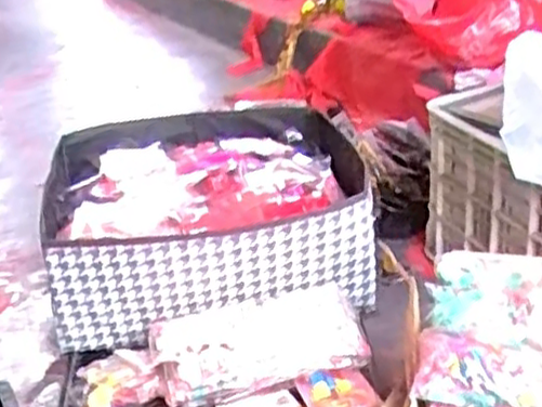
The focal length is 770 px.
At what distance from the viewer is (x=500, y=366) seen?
75.2cm

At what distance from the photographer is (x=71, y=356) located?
97.0 cm

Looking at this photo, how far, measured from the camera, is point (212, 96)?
2.914m

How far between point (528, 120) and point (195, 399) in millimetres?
560

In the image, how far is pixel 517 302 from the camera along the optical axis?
32.80 inches

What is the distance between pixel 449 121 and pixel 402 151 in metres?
0.485

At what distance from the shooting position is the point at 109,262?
2.879 ft

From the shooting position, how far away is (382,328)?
49.74 inches

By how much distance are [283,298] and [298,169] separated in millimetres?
196

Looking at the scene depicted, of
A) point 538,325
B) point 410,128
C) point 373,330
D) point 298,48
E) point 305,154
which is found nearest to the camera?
point 538,325

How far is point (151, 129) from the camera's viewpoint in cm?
116.9

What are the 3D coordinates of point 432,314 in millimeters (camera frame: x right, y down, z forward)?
(181, 125, 871)

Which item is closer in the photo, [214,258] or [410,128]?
[214,258]

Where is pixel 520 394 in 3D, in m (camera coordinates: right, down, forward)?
(0.240, 0.183, 0.745)

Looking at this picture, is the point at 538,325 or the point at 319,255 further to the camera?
the point at 319,255

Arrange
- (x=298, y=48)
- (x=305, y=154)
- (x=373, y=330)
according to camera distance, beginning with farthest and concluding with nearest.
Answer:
1. (x=298, y=48)
2. (x=373, y=330)
3. (x=305, y=154)

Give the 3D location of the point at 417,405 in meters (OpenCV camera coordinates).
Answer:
(0.142, 0.197, 0.754)

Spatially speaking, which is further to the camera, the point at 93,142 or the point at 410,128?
the point at 410,128

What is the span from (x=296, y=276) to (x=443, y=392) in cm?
24.8

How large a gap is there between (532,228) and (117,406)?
672 millimetres

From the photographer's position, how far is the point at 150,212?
3.112 ft

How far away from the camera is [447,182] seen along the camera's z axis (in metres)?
1.346

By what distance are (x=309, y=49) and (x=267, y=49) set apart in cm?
21.5
